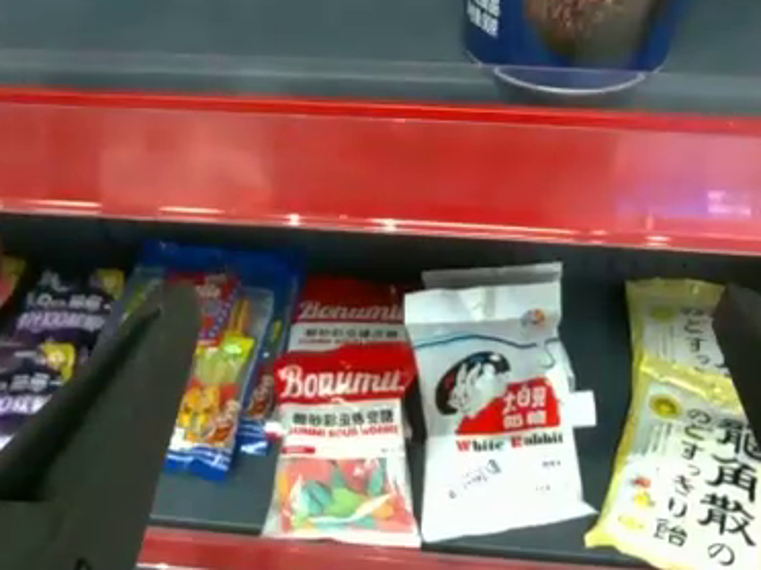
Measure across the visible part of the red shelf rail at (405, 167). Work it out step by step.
True span ≈ 3.9 cm
Endpoints: (402, 232), (408, 105)
Span in pixels = √((408 - 402)² + (232 - 105)²) = 127 px
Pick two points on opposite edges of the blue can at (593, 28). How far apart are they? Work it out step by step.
True span ≈ 6.0 cm
Endpoints: (465, 28), (674, 28)
Span in pixels = 674 - 465 = 209 px
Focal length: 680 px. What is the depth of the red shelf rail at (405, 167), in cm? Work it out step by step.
Distance from the camera = focal length × true span / span in pixels = 680 × 3.9 / 127 = 20.9 cm
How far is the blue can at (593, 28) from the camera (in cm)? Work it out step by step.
Distance from the camera = focal length × true span / span in pixels = 680 × 6.0 / 209 = 19.5 cm
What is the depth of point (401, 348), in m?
0.598
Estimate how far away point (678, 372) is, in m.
0.602
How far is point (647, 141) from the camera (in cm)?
20.0
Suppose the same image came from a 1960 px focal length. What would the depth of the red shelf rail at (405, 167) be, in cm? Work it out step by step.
Distance from the camera = focal length × true span / span in pixels = 1960 × 3.9 / 127 = 60.2 cm
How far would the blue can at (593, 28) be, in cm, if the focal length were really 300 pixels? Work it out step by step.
Distance from the camera = focal length × true span / span in pixels = 300 × 6.0 / 209 = 8.6 cm
